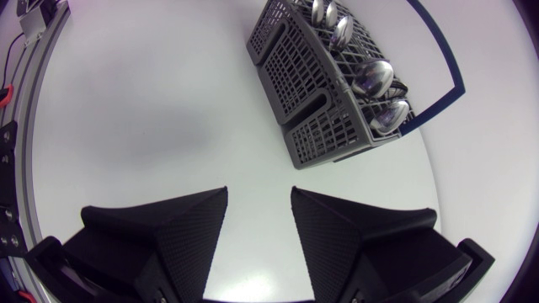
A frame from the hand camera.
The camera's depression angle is 60°.
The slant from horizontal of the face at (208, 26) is 0°.
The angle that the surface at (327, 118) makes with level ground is 88°.
